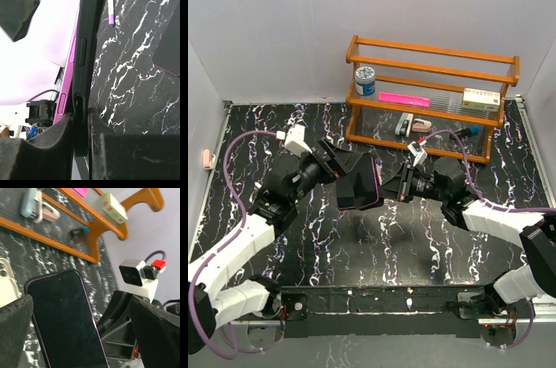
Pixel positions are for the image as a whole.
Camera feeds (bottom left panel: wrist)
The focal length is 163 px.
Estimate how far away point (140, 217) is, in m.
0.745
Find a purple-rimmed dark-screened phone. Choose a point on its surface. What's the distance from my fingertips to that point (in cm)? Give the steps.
Where the fingertips would meet: at (80, 298), depth ~ 14.9 cm
Purple-rimmed dark-screened phone: at (66, 315), depth ~ 20.1 cm
Forward = object depth - fingertip depth = 20.1 - 14.9 = 5.2 cm
Right of the fingertips ~ -1.8 cm
Down from the fingertips ~ 2.8 cm
Distance = sqrt(forward**2 + right**2 + down**2) = sqrt(5.2**2 + (-1.8)**2 + 2.8**2) = 6.2 cm
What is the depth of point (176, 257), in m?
0.666
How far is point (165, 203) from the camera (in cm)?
67.9
